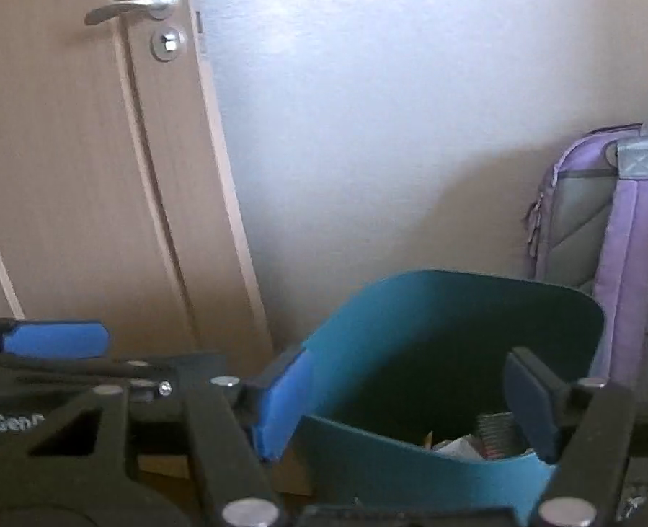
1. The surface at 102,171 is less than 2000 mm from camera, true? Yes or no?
Yes.
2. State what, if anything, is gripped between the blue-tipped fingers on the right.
Nothing is gripped between those fingers; they are open in front of the teal bin.
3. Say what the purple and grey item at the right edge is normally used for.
carrying belongings
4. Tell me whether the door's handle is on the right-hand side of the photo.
No, the door handle is at the upper left.
